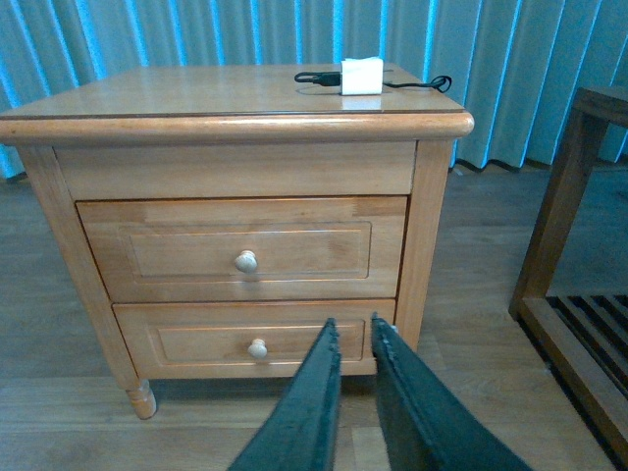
End to end, the drawer near column 317, row 247 spans about 36.5 centimetres.
The drawer near column 317, row 247 and the round pale knob near column 258, row 350 sit about 17.5 centimetres from each other.
The drawer near column 317, row 247 sits 46.4 centimetres from the camera.
